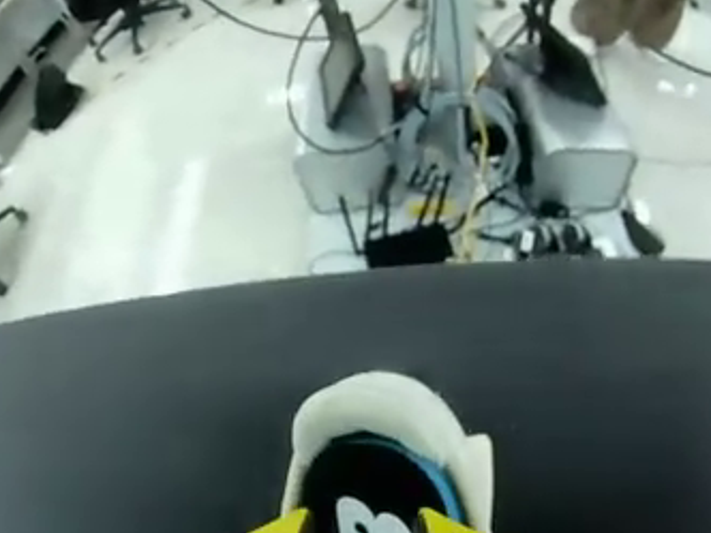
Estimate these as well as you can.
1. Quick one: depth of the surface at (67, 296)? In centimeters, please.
approximately 137.6 cm
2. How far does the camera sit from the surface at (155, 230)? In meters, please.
approximately 1.418 m
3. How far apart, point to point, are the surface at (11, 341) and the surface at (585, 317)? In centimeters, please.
approximately 46.4 cm
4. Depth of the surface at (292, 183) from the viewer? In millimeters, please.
approximately 1370 mm
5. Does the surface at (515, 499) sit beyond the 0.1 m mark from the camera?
yes
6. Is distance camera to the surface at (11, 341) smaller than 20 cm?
no
